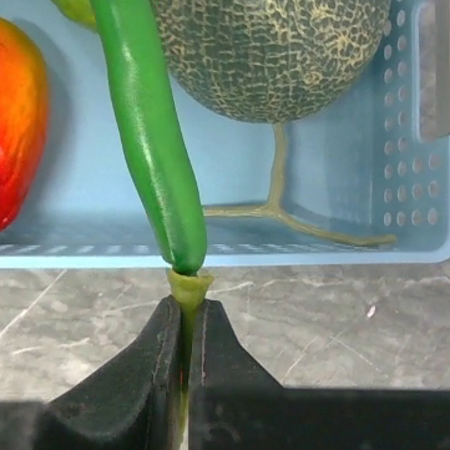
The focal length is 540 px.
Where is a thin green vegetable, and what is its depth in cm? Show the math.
Location: (137, 75)
Opposite edges: (115, 115), (172, 100)
Size in the image = √((172 − 115)² + (115 − 100)²) = 59 px
Real size ≈ 1.5 cm
Depth = focal length × real size / size in the image = 540 × 1.5 / 59 = 13.7 cm
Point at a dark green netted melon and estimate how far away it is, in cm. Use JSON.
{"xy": [269, 10], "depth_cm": 22.5}
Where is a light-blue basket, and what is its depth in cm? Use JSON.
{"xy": [375, 178], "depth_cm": 34.6}
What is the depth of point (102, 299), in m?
0.330
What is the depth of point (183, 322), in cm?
12.5
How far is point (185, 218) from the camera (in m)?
0.138
